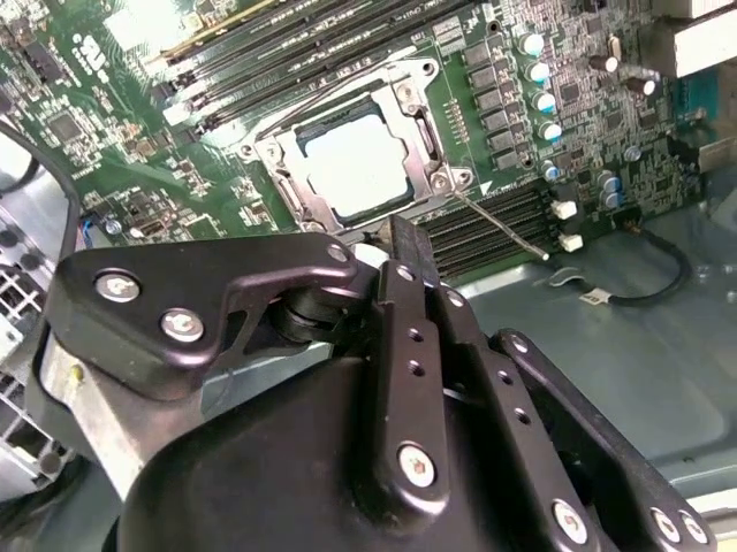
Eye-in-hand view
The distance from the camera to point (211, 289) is 81 millimetres.
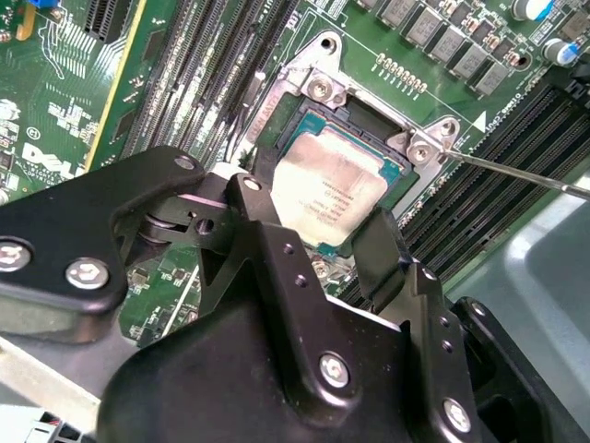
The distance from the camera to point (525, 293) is 154 millimetres.
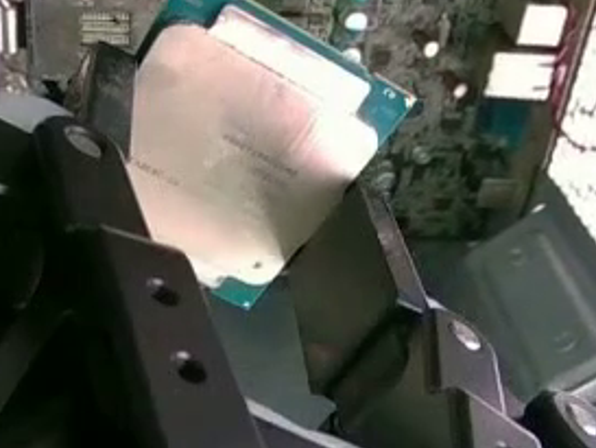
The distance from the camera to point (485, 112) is 356 millimetres.
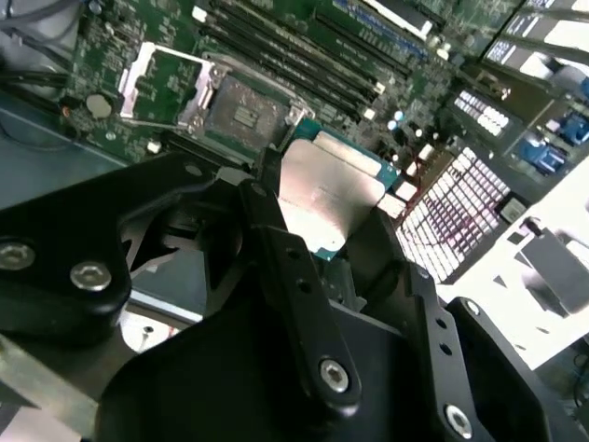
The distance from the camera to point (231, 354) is 66 millimetres.
